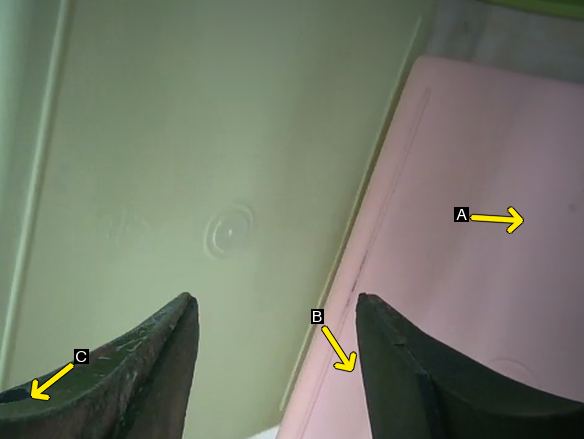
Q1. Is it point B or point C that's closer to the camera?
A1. Point C is nearer.

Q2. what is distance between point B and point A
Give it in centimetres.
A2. Straight line: 11 cm.

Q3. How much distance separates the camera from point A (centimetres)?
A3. 21 cm.

